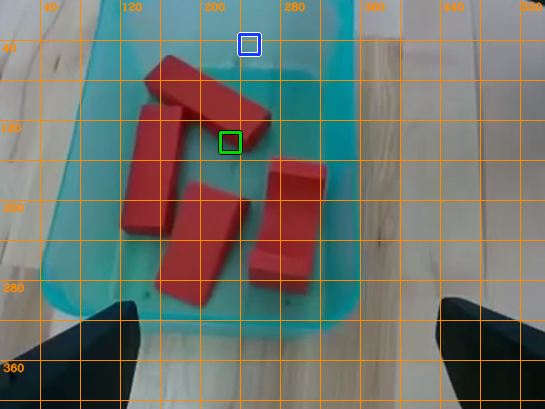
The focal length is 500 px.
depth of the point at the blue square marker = 31 cm
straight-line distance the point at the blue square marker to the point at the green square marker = 7 cm
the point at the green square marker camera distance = 28 cm
